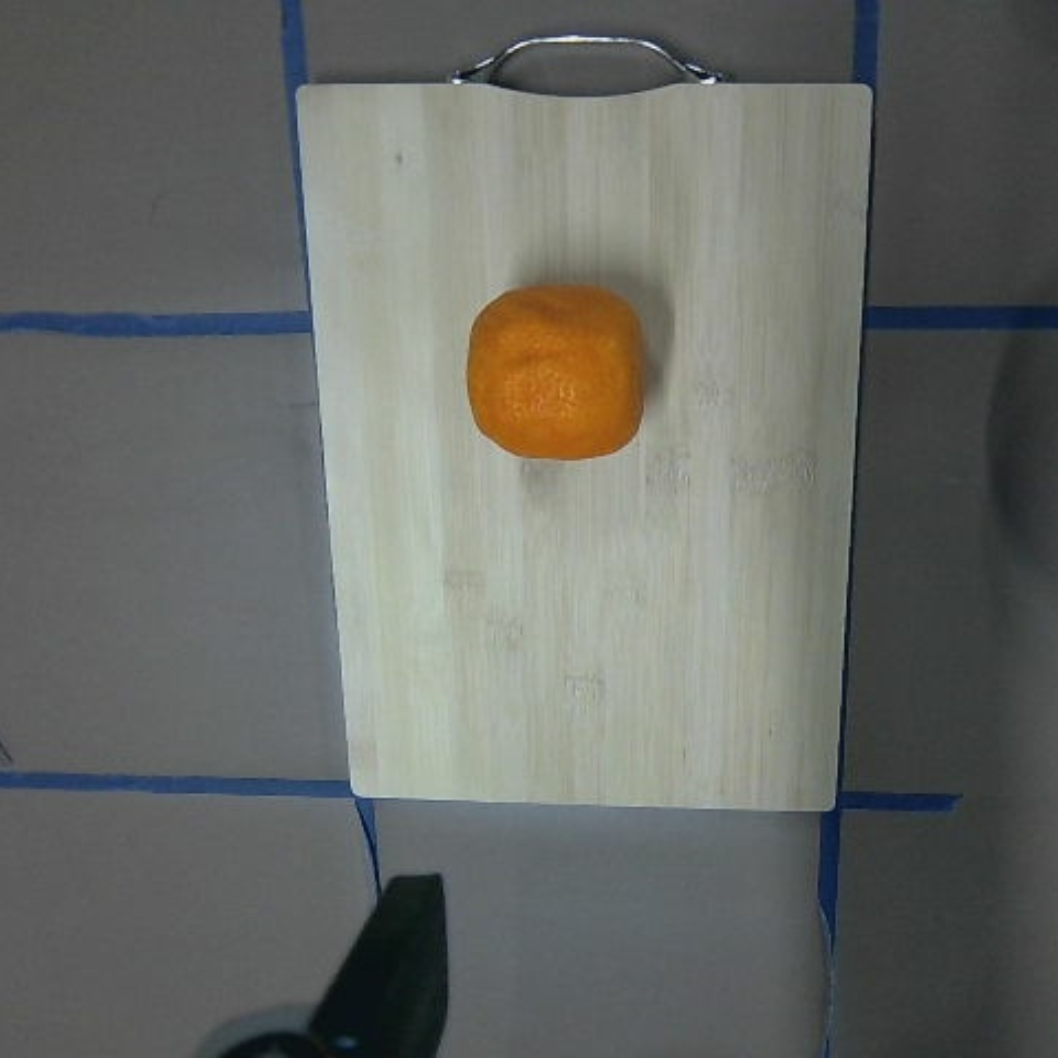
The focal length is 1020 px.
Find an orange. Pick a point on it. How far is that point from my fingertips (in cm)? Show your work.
Where the fingertips would meet: at (748, 898), depth ≈ 16.0 cm
Orange: at (554, 351), depth ≈ 38.8 cm
Ahead = object depth - fingertip depth = 38.8 - 16.0 = 22.8 cm
Right of the fingertips ≈ -5.7 cm
Down from the fingertips ≈ -12.5 cm
Distance = √(ahead² + right² + down²) = √(22.8² + (-5.7)² + (-12.5)²) = 26.6 cm
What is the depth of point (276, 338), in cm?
46.6
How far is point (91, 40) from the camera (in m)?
0.436
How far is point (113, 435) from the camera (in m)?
0.482
